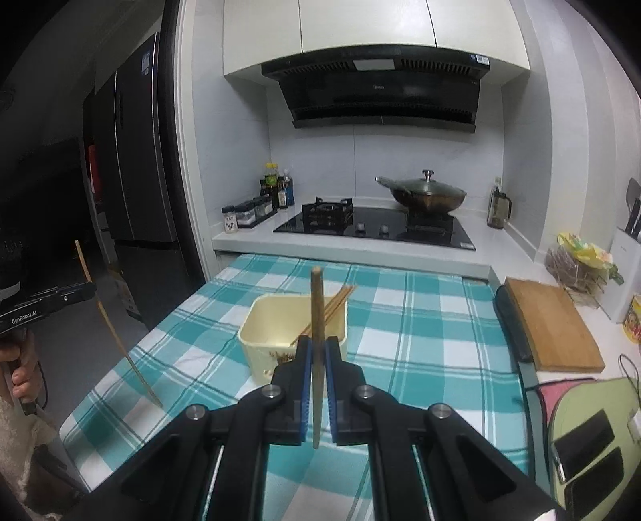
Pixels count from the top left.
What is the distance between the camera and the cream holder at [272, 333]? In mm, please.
approximately 473 mm
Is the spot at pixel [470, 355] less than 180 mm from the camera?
no
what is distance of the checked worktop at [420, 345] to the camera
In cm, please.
approximately 46.0 cm
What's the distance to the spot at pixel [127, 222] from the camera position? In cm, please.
approximately 106.3 cm
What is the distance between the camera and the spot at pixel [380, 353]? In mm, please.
approximately 457 mm
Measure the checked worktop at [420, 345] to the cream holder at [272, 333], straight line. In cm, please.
approximately 30.3 cm
